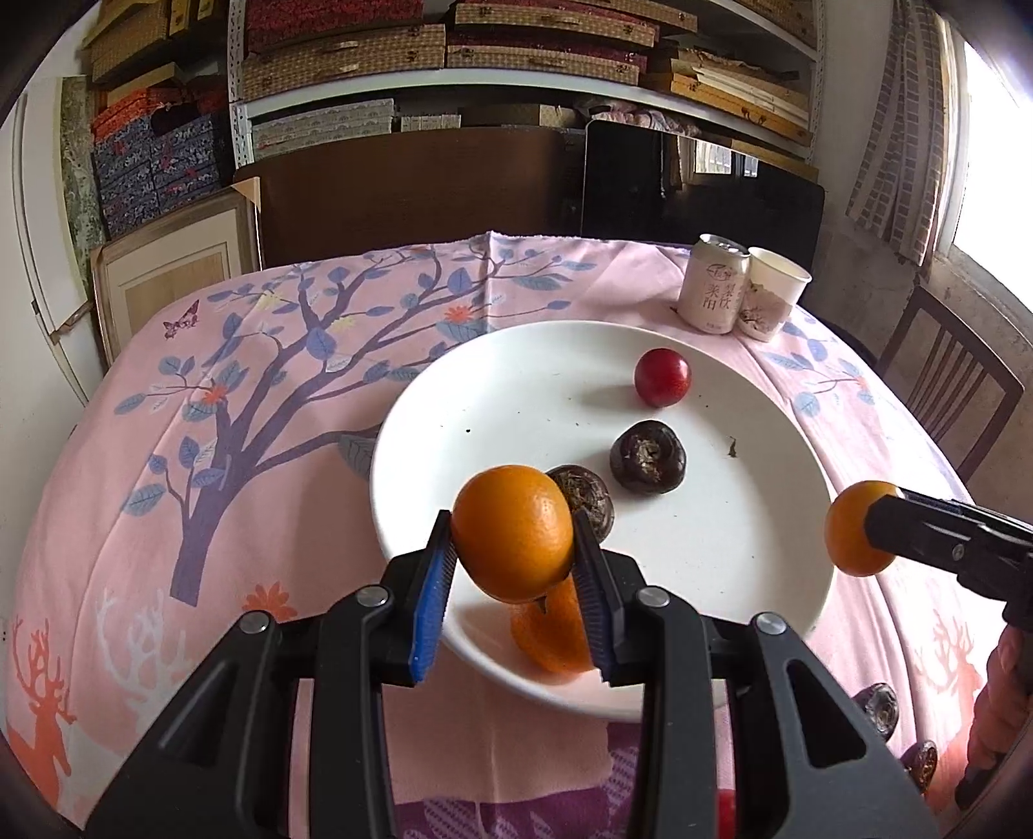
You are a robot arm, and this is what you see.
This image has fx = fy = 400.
> Treated as a south-up map, would the red fruit seen at (662, 371) lie to the north of the tangerine seen at (547, 627)?
no
> If a depth map placed the red fruit seen at (662, 371) at the distance where the tangerine seen at (547, 627) really is, would the mapped distance for the red fruit seen at (662, 371) be too low or too high?
too low
> If pixel rows were numbered from the bottom of the photo upward, which of the red fruit seen at (662, 371) or the smooth orange seen at (511, 517) would sit on a higher-numbered row?
the red fruit
